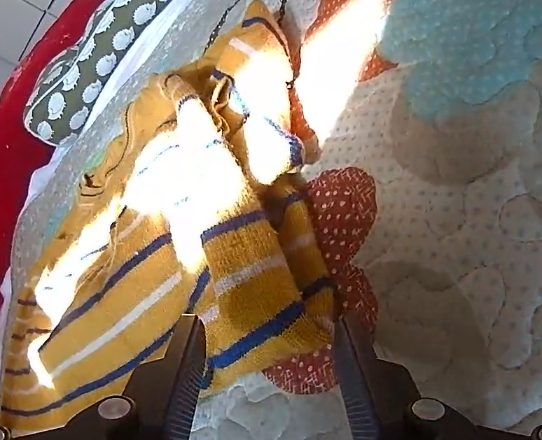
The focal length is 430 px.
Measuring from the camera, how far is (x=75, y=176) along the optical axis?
52.4 centimetres

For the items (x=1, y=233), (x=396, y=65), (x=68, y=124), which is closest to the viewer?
(x=396, y=65)

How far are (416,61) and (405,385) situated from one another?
0.132 m

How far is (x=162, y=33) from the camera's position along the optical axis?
0.515 metres

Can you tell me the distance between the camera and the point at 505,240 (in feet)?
0.370

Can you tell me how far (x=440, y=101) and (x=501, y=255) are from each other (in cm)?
6.5

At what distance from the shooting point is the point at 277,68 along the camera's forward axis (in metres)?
0.218

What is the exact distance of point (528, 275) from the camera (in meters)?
0.104

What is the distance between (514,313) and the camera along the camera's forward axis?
103 millimetres

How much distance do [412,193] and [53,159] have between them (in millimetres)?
748

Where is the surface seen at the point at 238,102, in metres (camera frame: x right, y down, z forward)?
(-0.017, -0.061, 0.218)

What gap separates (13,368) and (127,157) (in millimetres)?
254

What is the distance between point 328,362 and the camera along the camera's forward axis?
0.147 metres

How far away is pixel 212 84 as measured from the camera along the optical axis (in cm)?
23.6

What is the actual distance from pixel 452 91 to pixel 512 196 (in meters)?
0.050

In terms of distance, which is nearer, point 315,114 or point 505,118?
point 505,118

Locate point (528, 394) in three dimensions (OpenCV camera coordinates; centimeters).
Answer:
(6.7, 4.6, 9.1)

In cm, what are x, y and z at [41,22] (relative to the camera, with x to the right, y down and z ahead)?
(-126.6, -109.0, 194.8)

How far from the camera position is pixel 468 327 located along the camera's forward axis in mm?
113

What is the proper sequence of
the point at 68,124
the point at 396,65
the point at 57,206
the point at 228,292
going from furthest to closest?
1. the point at 68,124
2. the point at 57,206
3. the point at 396,65
4. the point at 228,292

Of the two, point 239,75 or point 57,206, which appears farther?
point 57,206

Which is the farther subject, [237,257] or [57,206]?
[57,206]

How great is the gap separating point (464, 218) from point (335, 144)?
76mm
